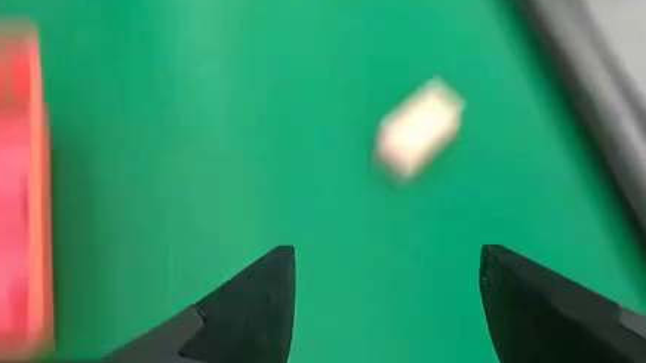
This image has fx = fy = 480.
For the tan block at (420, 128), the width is 4.6 cm.
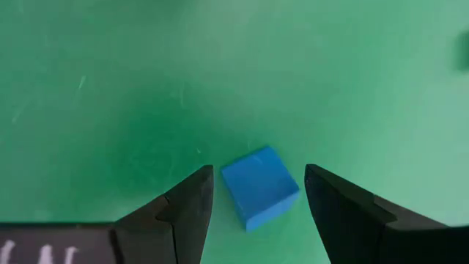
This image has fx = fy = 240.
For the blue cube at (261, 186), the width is 3.2 cm.
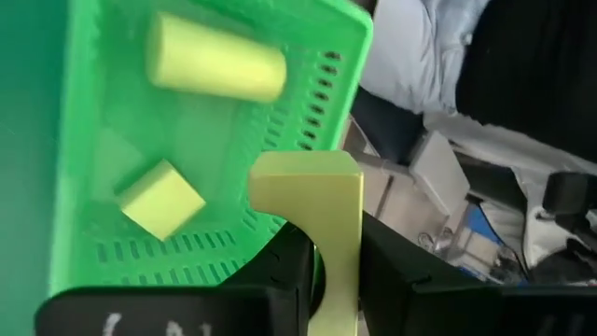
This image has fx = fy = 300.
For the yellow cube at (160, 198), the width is 3.1 cm.
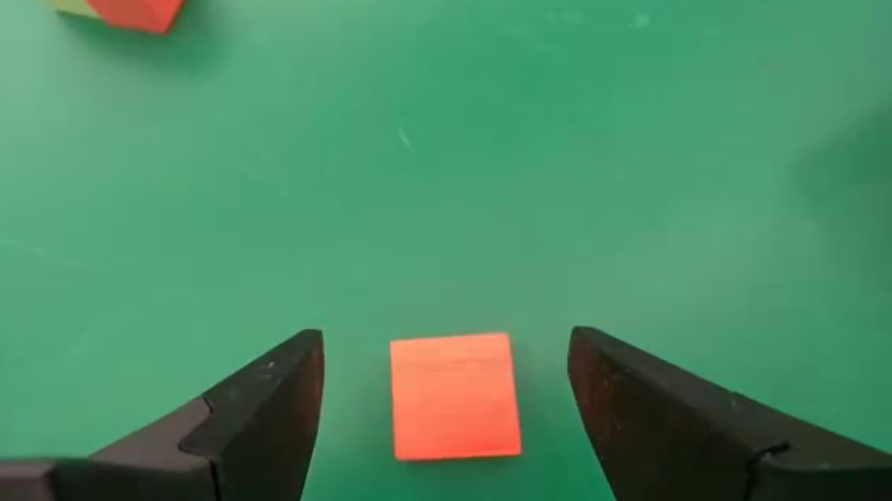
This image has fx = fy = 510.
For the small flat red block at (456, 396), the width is 3.0 cm.
